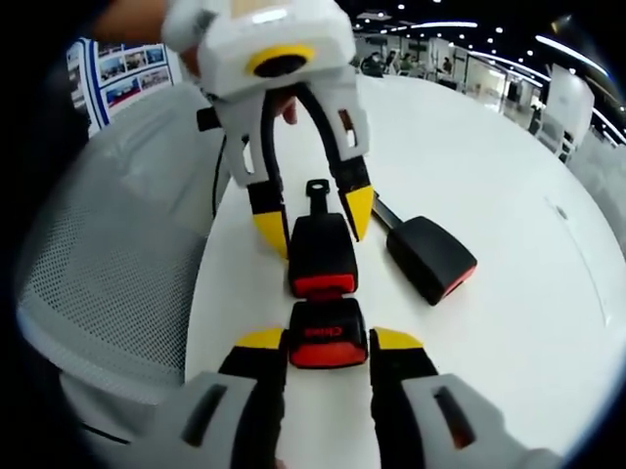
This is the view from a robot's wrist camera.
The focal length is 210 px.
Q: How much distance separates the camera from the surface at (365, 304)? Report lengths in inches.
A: approximately 6.2 inches
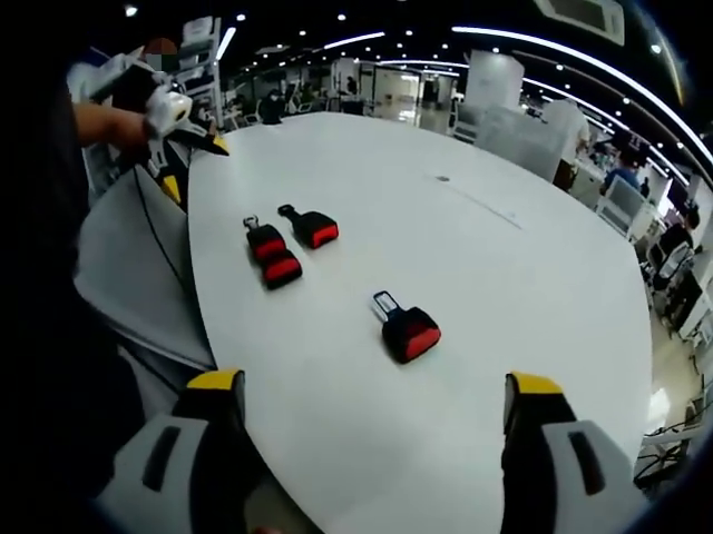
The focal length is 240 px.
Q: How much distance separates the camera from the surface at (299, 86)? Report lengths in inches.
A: approximately 151.1 inches
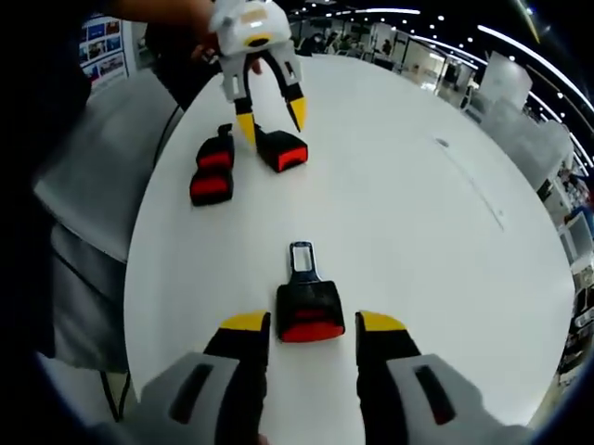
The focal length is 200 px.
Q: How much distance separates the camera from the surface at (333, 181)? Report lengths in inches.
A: approximately 9.7 inches
